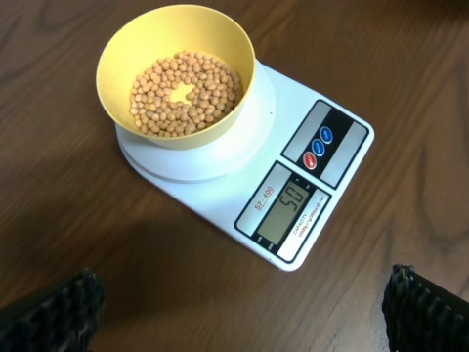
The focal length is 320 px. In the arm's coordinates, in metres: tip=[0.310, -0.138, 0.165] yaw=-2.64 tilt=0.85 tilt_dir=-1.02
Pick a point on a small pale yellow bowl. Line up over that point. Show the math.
Small pale yellow bowl: pixel (177, 28)
Spot straight below the gripper: (257, 299)
Gap right in the picture ~ -0.064 m
Gap up in the picture ~ 0.211 m
Picture right, in the arm's axes = (cos(yaw), sin(yaw)) = (cos(-2.64), sin(-2.64)) = (-0.877, -0.481)
Picture up, in the arm's axes = (-sin(yaw), cos(yaw)) = (0.481, -0.877)
Move = gap right * picture right + gap up * picture up = -0.064 * (-0.877, -0.481) + 0.211 * (0.481, -0.877) = (0.158, -0.154) m
New position = tip + move = (0.310, -0.138) + (0.158, -0.154) = (0.468, -0.292) m
Distance to move = sqrt(0.158**2 + (-0.154)**2) = 0.221 m
Already lined up (within 0.02 m)? 0.221 >= 0.02, so no
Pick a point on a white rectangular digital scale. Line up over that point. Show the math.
White rectangular digital scale: pixel (261, 181)
Spot straight below the gripper: (257, 299)
Gap right in the picture ~ 0.005 m
Gap up in the picture ~ 0.092 m
Picture right, in the arm's axes = (cos(yaw), sin(yaw)) = (cos(-2.64), sin(-2.64)) = (-0.877, -0.481)
Picture up, in the arm's axes = (-sin(yaw), cos(yaw)) = (0.481, -0.877)
Move = gap right * picture right + gap up * picture up = 0.005 * (-0.877, -0.481) + 0.092 * (0.481, -0.877) = (0.040, -0.083) m
New position = tip + move = (0.310, -0.138) + (0.040, -0.083) = (0.350, -0.221) m
Distance to move = sqrt(0.040**2 + (-0.083)**2) = 0.092 m
Already lined up (within 0.02 m)? 0.092 >= 0.02, so no
